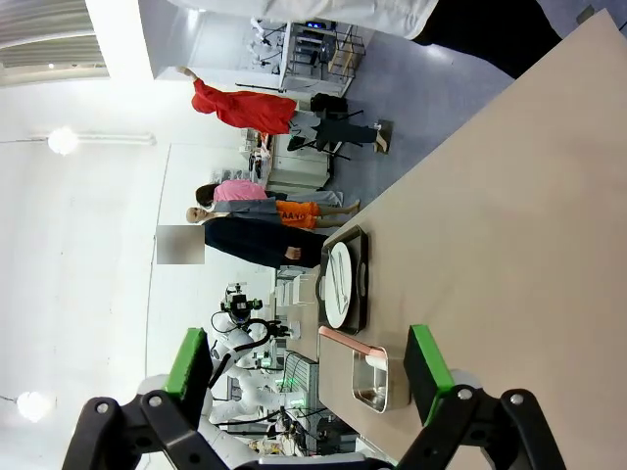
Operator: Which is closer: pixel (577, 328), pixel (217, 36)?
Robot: Should be pixel (577, 328).
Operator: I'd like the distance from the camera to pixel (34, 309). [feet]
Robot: 13.6 feet from the camera.
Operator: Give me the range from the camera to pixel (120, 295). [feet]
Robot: Estimated at 15.5 feet.
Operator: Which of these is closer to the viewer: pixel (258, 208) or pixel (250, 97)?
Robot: It's pixel (250, 97).
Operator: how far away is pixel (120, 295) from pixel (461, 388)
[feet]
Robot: Roughly 18.1 feet.
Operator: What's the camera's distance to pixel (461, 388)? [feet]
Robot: That's 0.3 feet.
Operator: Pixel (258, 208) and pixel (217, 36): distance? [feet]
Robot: ~11.8 feet
